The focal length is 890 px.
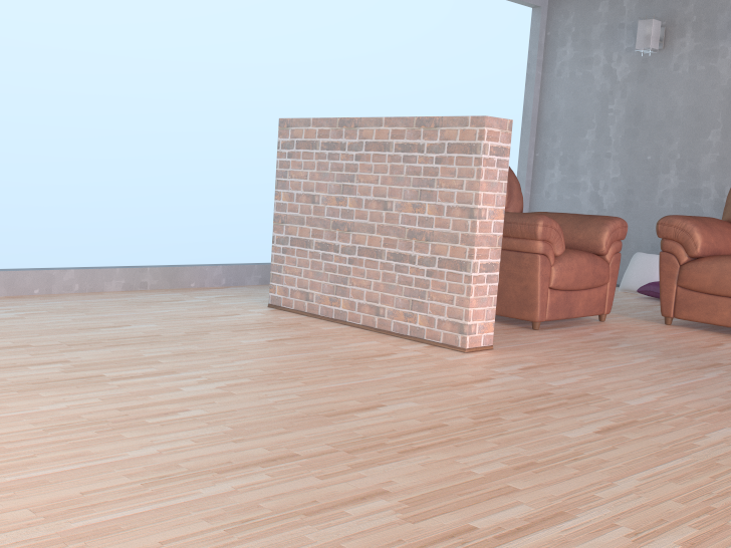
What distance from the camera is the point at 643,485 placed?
2.36m

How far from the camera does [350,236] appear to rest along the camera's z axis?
456 cm

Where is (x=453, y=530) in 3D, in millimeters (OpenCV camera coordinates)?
(191, 560, 1943)

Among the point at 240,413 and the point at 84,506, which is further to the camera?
the point at 240,413

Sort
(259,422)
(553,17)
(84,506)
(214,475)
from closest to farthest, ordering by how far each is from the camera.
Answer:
(84,506), (214,475), (259,422), (553,17)

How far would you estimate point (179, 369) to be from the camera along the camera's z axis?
10.8 ft

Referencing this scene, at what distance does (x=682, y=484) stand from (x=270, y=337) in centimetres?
213

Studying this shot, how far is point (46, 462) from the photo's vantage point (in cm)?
216

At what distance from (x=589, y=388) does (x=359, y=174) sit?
5.40ft

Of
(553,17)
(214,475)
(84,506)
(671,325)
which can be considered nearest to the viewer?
(84,506)

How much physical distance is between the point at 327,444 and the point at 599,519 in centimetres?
78

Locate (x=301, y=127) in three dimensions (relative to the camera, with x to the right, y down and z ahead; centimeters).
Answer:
(-34, -78, 480)

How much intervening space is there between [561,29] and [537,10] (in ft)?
0.90

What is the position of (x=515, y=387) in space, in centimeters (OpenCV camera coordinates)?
(57, 43, 341)

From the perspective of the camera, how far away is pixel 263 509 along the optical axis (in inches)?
77.7

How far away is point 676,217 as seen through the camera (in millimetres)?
5384

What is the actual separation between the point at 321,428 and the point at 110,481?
758mm

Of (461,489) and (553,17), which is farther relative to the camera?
(553,17)

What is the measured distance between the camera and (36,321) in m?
4.06

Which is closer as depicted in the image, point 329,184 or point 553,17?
point 329,184

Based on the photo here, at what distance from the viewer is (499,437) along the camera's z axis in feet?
8.91

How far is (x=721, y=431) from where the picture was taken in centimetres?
299

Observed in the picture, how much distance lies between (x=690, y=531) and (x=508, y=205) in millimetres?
3682
